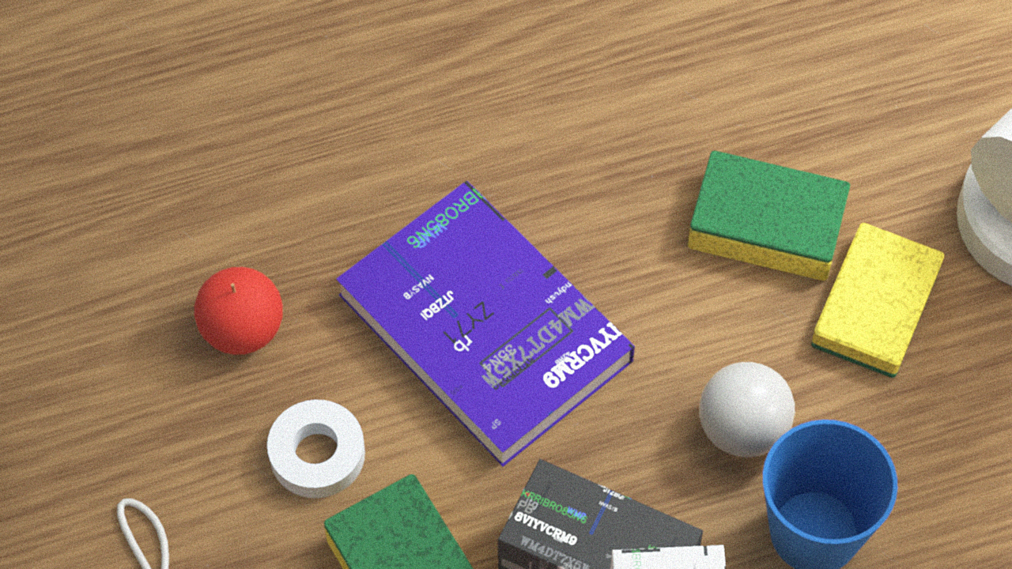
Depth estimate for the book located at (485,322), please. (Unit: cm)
Somewhere near 169 cm.

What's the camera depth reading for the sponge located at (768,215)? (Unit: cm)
The sponge located at (768,215) sits about 172 cm away.

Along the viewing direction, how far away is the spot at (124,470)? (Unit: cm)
Around 167 cm.

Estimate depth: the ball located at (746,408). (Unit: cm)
That's 162 cm.

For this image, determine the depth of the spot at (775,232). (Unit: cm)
Somewhere near 171 cm.

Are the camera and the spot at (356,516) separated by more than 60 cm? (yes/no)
yes

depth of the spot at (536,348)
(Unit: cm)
Maybe 168 cm.

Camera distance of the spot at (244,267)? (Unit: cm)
Its depth is about 169 cm.

